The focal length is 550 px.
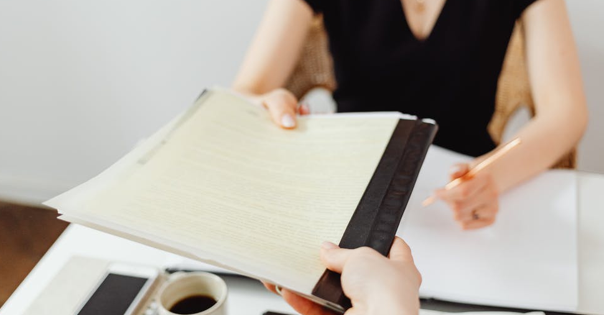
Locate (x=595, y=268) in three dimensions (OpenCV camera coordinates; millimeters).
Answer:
(397, 150, 742)

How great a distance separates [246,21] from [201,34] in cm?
16

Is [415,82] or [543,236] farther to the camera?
[415,82]

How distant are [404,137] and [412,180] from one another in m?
0.10

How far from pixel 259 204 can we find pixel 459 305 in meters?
0.30

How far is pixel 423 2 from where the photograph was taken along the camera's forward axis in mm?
1137

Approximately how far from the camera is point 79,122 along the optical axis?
6.41 feet

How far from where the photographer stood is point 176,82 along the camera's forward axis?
5.90ft

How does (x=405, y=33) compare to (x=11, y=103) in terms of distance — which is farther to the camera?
(x=11, y=103)

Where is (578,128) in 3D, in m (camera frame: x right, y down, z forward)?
(0.50, -0.05, 1.00)

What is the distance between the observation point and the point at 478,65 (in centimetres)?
116

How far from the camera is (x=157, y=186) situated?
596 mm

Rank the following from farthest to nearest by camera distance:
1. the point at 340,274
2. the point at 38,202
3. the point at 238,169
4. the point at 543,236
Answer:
the point at 38,202 → the point at 543,236 → the point at 238,169 → the point at 340,274

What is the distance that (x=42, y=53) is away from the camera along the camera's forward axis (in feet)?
6.00

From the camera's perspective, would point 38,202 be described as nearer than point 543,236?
No

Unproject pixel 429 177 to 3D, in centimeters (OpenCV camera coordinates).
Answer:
(21, 3, 90)

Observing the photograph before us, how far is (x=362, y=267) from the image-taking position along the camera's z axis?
1.63 feet

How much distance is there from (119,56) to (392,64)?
1.01m

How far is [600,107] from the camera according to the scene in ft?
5.07

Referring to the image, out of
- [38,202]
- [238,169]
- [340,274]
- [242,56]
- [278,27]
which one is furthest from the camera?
[38,202]

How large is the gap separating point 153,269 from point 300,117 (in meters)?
0.29

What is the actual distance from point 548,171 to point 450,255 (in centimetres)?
30

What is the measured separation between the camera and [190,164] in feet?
2.12
